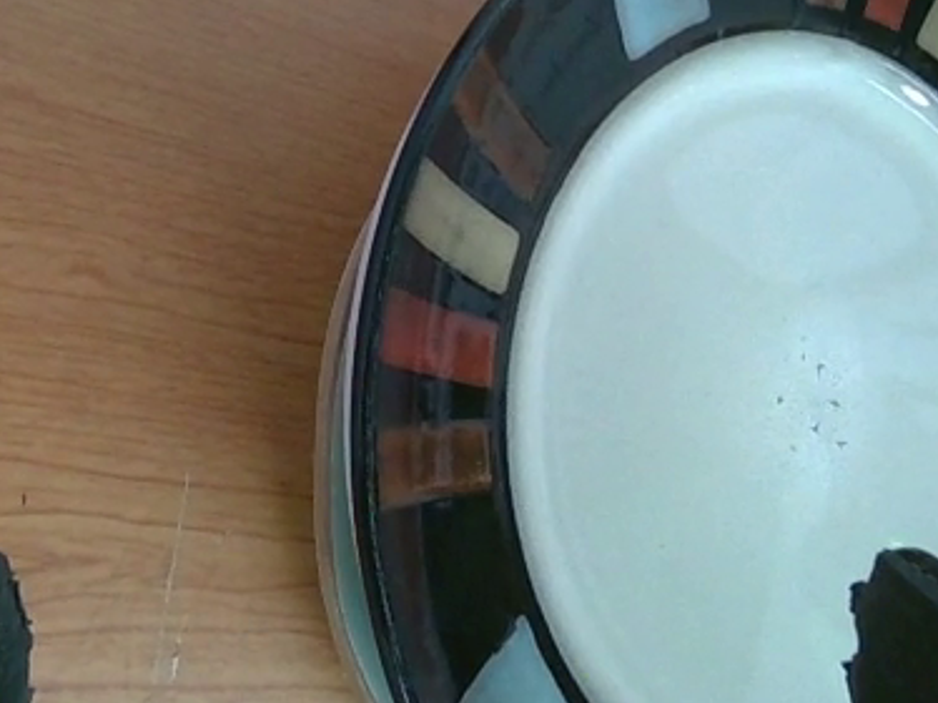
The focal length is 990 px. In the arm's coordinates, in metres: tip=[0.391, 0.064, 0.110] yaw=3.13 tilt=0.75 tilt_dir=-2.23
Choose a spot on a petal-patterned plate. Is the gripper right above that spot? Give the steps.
Petal-patterned plate: pixel (771, 269)
Going straight down, the gripper lands at: (172, 513)
Error right in the picture: about 0.112 m
Error up in the picture: about 0.047 m
Picture right, in the arm's axes = (cos(yaw), sin(yaw)) = (cos(3.13), sin(3.13)) = (-1.000, 0.012)
Picture up, in the arm's axes = (-sin(yaw), cos(yaw)) = (-0.012, -1.000)
Move = error right * picture right + error up * picture up = 0.112 * (-1.000, 0.012) + 0.047 * (-0.012, -1.000) = (-0.113, -0.046) m
Target = tip + move = (0.391, 0.064) + (-0.113, -0.046) = (0.278, 0.018) m
Length of the move = sqrt((-0.113)^2 + (-0.046)^2) = 0.122 m
Lined up (within 0.02 m)? 0.122 >= 0.02, so no
